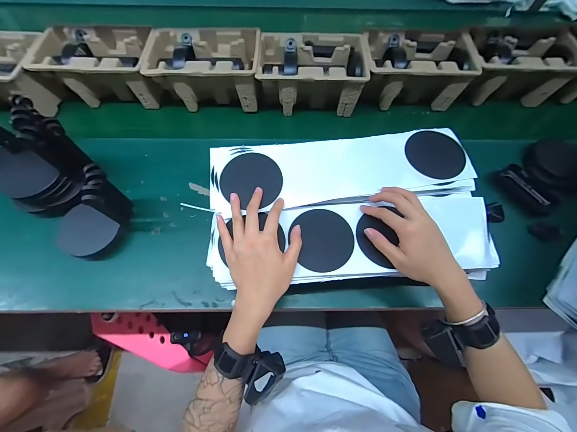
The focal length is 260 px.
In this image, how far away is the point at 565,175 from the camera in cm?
56.0

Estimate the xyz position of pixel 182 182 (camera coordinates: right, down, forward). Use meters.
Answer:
(-0.211, -0.066, 0.513)

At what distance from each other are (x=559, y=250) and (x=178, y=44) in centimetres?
85.2

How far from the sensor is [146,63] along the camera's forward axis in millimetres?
508

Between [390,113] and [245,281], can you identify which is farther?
[390,113]

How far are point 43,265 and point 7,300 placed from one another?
0.230 feet

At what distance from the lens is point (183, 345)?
2.034ft

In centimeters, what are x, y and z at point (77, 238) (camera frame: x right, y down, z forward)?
(-36.3, 3.9, 44.5)

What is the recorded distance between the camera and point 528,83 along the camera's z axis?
596mm

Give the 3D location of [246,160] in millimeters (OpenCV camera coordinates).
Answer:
(-66, -89, 409)

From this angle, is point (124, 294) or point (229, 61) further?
point (229, 61)

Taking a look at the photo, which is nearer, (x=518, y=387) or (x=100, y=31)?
(x=518, y=387)

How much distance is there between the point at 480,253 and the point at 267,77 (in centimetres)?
48.0

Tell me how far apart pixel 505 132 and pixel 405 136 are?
1.628ft

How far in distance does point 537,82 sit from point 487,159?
0.666 ft

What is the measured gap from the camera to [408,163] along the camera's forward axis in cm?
41.7

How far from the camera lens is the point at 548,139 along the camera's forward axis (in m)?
0.674

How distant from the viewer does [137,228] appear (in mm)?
463

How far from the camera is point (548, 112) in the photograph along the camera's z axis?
0.639 metres

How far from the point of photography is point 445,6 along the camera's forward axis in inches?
32.02

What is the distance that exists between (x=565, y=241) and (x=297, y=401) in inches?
22.16

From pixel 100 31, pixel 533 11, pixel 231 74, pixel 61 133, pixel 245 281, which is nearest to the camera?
pixel 245 281

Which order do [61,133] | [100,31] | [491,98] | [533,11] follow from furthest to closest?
[533,11], [491,98], [100,31], [61,133]
